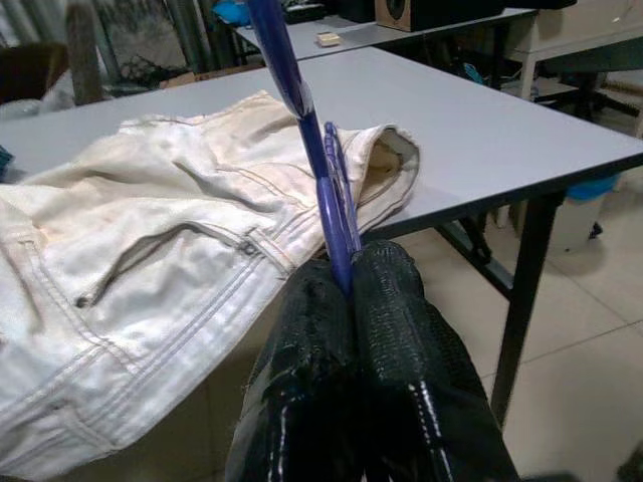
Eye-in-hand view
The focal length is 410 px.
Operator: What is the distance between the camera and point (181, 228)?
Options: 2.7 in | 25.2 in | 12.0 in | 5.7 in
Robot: 12.0 in
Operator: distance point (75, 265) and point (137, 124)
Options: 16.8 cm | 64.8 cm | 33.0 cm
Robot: 33.0 cm
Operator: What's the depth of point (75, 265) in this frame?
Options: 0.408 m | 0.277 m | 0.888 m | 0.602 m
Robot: 0.277 m
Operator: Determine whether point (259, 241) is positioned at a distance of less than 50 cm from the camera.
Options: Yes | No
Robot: Yes
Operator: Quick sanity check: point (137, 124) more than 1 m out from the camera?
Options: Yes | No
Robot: No
